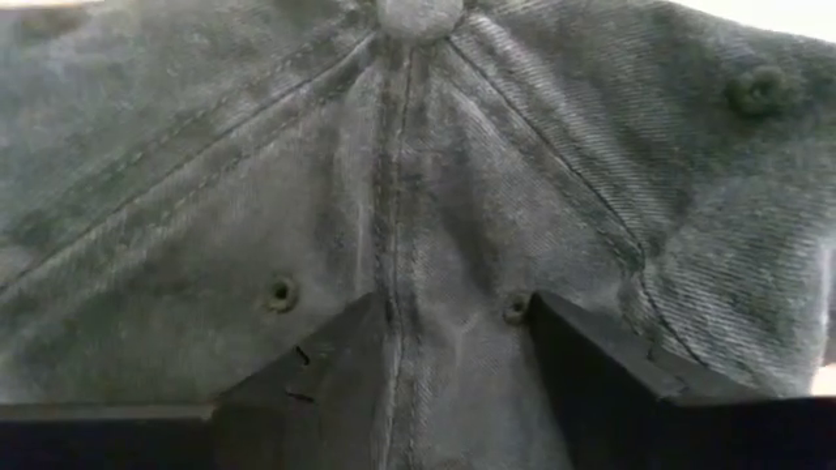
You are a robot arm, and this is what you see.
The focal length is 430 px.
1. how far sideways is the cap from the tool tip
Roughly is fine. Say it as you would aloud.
Left: five centimetres.
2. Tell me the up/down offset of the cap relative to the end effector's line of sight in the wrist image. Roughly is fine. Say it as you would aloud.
Up: four centimetres.
